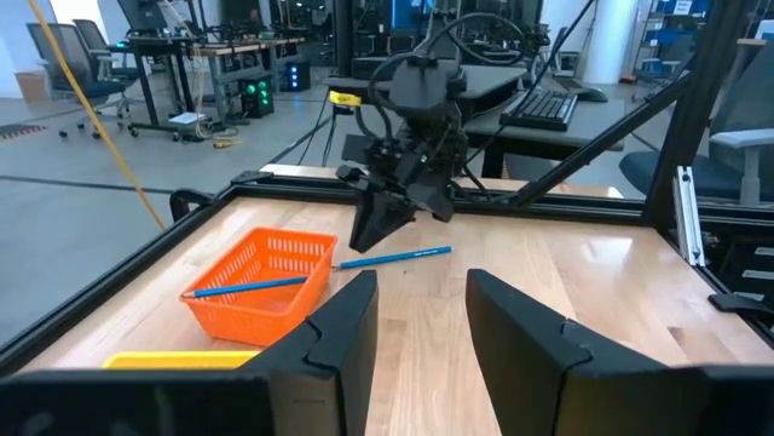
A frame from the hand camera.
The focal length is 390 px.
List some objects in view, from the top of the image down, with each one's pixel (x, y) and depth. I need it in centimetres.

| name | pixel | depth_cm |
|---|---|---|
| office chair | [102, 59] | 430.7 |
| black computer tower | [298, 74] | 535.7 |
| cardboard box | [32, 85] | 465.8 |
| office chair | [97, 92] | 404.6 |
| black computer mouse | [584, 93] | 123.6 |
| black computer tower | [256, 95] | 466.1 |
| black keyboard | [549, 110] | 97.2 |
| office chair | [738, 167] | 146.0 |
| orange plastic basket | [260, 319] | 36.2 |

